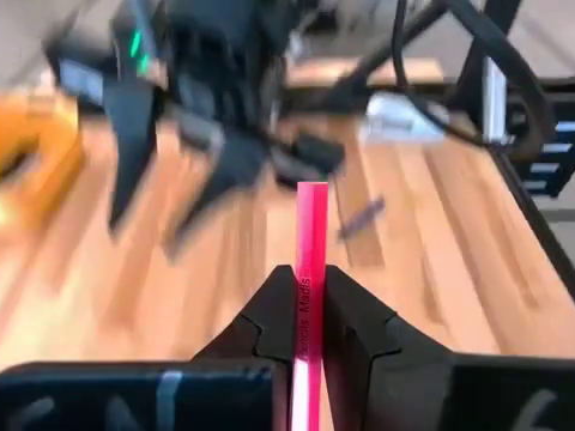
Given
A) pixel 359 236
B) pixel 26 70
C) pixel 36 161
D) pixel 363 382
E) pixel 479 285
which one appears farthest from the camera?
pixel 26 70

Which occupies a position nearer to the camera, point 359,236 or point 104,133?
point 359,236

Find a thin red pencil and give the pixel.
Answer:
(309,228)

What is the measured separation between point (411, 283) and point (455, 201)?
148 mm

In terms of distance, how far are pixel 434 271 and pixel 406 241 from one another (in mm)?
47

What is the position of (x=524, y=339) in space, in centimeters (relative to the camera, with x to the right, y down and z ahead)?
(22.7, 11.9, 37.7)

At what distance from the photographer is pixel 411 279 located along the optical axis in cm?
42.4

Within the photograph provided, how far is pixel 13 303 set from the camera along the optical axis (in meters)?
0.402

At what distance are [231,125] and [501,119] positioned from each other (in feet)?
1.599

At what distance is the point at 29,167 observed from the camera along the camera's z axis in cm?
54.8

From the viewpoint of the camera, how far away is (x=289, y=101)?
2.103 feet

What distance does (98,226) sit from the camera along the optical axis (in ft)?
1.563

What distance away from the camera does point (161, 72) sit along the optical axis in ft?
0.762

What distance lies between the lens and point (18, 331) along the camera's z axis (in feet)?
1.248

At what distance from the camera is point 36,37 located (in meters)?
2.850

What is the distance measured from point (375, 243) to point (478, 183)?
184 mm

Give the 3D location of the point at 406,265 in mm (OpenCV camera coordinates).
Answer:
(132, 55, 436)

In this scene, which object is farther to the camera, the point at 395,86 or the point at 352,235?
the point at 395,86
